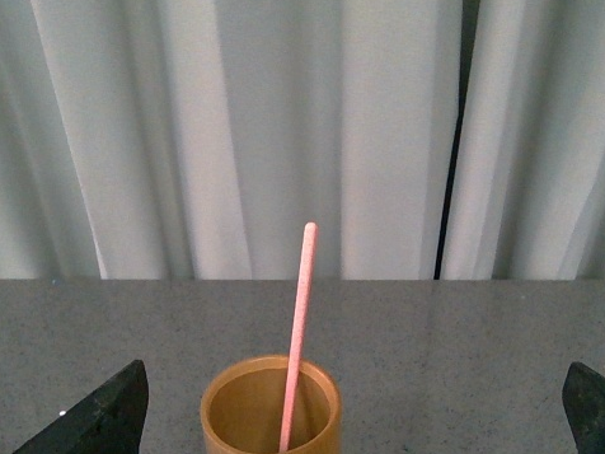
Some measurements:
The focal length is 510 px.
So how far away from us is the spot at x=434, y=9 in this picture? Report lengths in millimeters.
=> 503
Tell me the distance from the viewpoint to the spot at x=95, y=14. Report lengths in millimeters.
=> 518
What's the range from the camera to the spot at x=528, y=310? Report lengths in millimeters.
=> 599
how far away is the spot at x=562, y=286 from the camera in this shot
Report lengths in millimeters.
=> 647
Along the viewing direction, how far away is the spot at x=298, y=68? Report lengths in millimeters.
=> 554
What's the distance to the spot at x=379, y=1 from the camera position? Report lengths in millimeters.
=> 505
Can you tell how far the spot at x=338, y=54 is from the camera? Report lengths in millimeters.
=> 547
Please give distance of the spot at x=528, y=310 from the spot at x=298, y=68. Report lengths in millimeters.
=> 389
